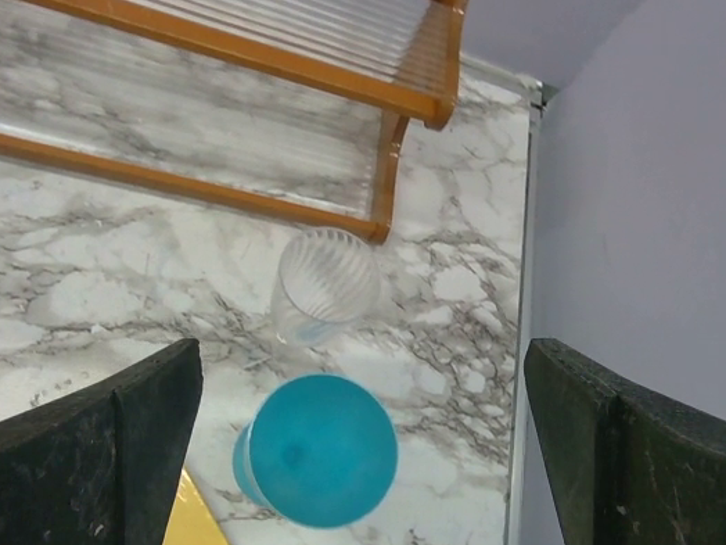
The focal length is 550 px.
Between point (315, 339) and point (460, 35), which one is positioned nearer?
point (460, 35)

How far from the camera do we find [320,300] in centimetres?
49.3

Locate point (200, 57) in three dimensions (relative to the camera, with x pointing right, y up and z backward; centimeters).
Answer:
(-16.1, 21.3, -54.8)

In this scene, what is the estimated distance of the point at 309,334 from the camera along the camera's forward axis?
1.575 feet

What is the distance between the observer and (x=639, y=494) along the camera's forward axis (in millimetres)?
83

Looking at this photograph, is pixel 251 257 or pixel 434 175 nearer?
pixel 251 257

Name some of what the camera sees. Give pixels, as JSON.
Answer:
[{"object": "ribbed clear glass", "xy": [324, 284]}]

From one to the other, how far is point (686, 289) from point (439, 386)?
0.224 metres

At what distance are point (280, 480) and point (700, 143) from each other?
426 mm

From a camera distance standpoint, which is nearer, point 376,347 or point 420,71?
point 420,71

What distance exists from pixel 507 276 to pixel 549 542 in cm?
25.6

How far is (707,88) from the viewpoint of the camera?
44.7 centimetres

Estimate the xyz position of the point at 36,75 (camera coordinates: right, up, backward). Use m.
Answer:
(-0.289, 0.174, -0.494)

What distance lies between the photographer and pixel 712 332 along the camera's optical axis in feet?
1.249

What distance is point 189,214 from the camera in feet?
1.614

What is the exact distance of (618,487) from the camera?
0.090 meters

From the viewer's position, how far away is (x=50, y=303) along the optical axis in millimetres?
435

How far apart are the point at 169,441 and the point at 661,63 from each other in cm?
56.4
